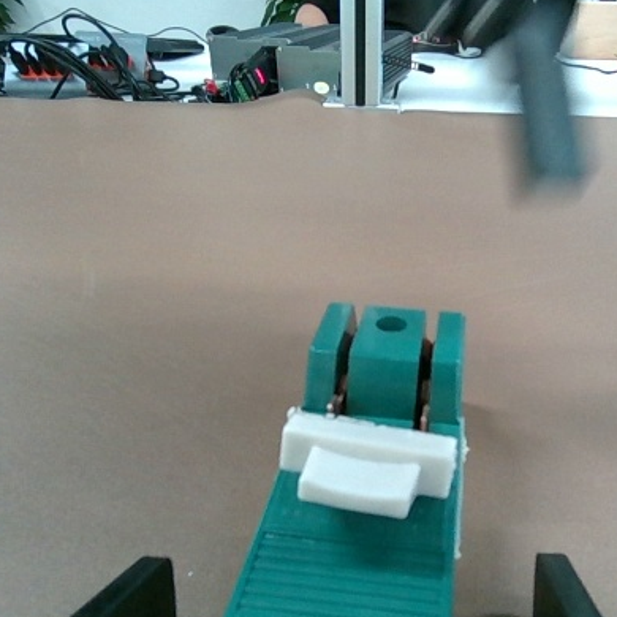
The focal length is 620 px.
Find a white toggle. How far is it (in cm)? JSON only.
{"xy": [369, 467], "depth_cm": 12.5}
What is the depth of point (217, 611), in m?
0.146
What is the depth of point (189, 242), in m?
0.334
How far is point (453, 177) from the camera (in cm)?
44.7
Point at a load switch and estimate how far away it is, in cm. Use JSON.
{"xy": [369, 540], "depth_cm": 12.7}
